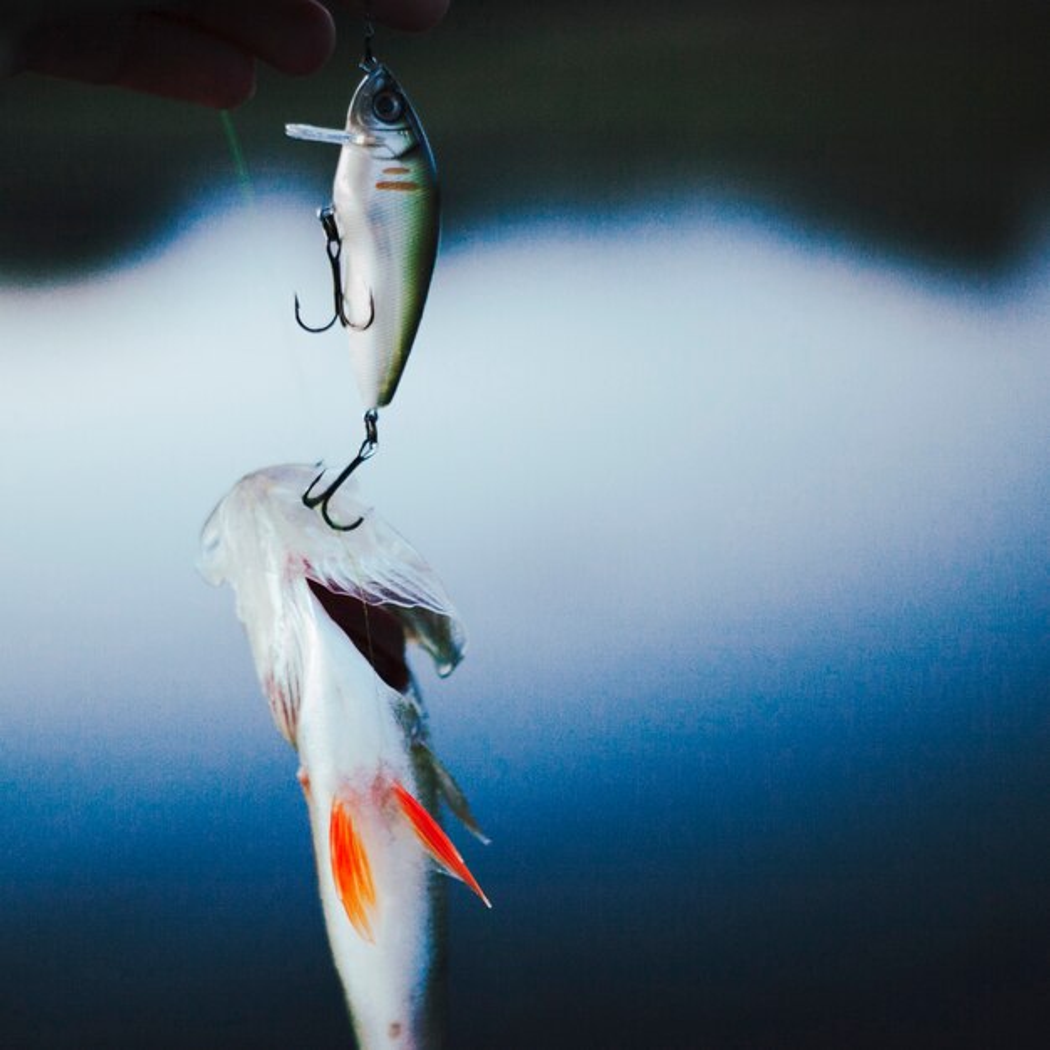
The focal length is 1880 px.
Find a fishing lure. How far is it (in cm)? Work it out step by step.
Location: (379, 228)
Edges: (369, 27), (379, 406)
Apparent span = √((379 − 369)² + (406 − 27)²) = 379 px
Real span ≈ 5.8 cm
Depth = focal length × real span / apparent span = 1880 × 5.8 / 379 = 28.8 cm
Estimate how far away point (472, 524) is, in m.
0.421
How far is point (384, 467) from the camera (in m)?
0.417
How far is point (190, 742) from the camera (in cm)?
42.0
